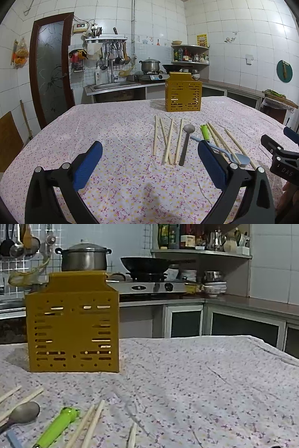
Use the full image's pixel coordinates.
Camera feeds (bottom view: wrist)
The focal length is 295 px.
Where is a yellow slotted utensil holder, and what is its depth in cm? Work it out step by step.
Location: (72, 330)
Edge pixels: (26, 322), (119, 321)
Apparent size = √((119 − 26)² + (322 − 321)²) = 93 px
Physical size ≈ 15.1 cm
Distance = focal length × physical size ÷ apparent size = 295 × 15.1 ÷ 93 = 47.9 cm
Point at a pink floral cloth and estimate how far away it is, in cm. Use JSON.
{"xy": [257, 413], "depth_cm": 33.7}
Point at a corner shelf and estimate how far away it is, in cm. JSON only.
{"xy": [200, 231], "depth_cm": 202.3}
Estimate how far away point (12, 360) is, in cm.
52.4
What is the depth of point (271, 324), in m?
1.384
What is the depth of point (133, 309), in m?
1.513
